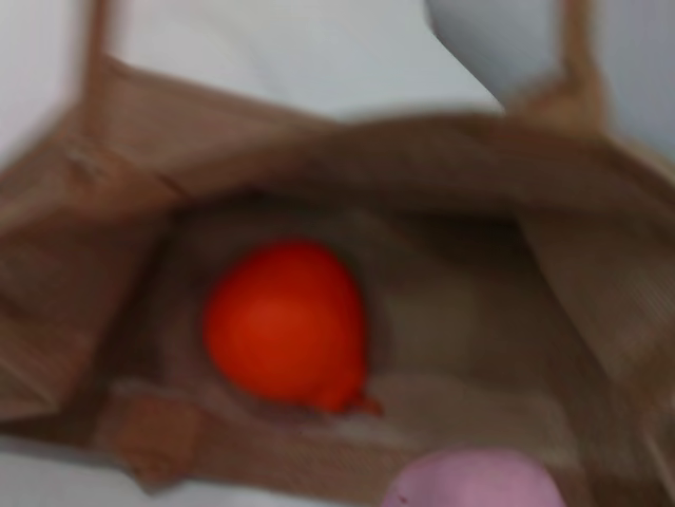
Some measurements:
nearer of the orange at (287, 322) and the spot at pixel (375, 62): orange at (287, 322)
